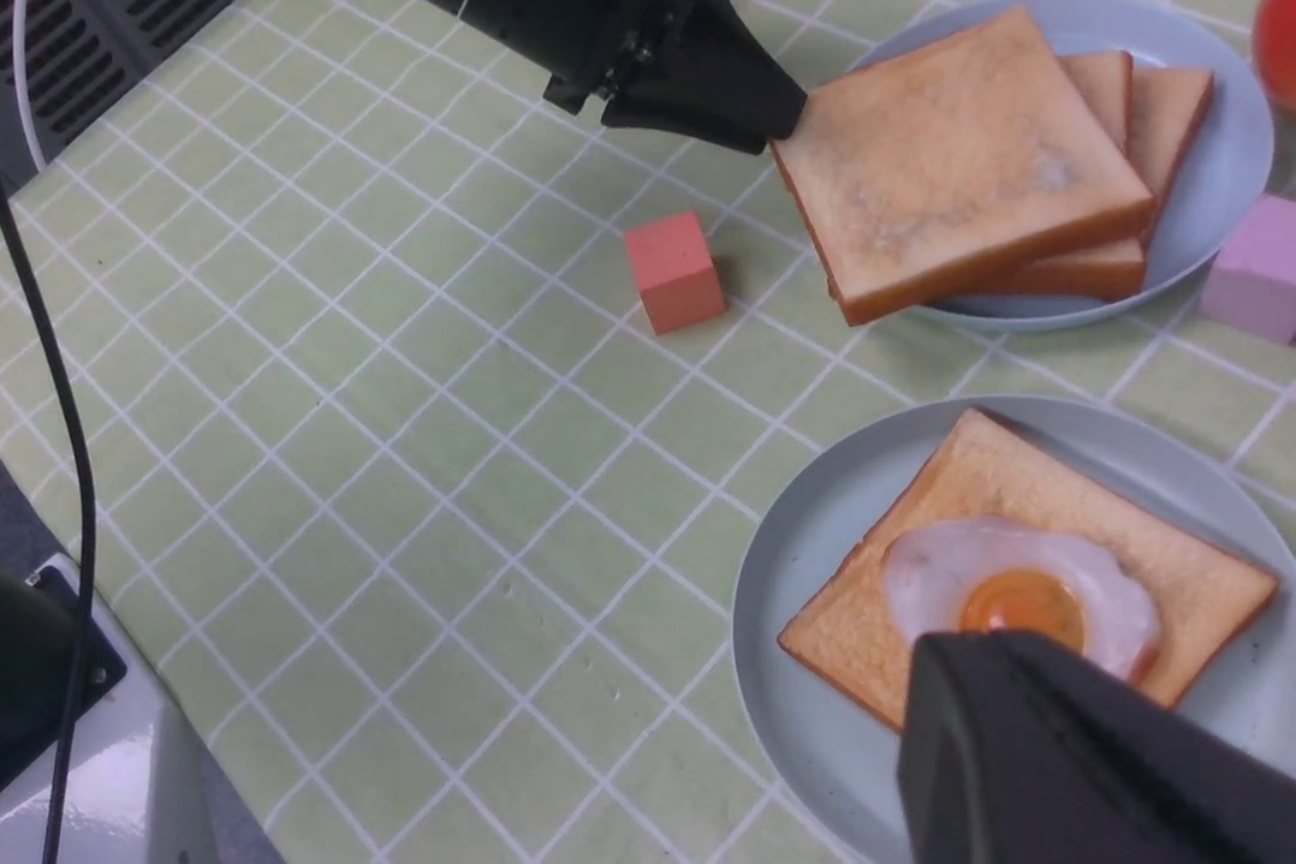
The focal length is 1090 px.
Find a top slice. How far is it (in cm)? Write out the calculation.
Location: (962, 177)
Edges: (809, 228), (1092, 114)
Span in the image = sqrt((1092 - 809)^2 + (228 - 114)^2) = 305 px
Real span ≈ 11.5 cm
Distance = focal length * real span / span in the image = 1090 * 11.5 / 305 = 41.1 cm
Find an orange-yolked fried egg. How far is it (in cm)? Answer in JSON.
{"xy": [984, 573], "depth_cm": 38.2}
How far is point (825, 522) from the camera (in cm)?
43.2
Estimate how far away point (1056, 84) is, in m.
0.440
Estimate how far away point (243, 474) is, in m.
0.540
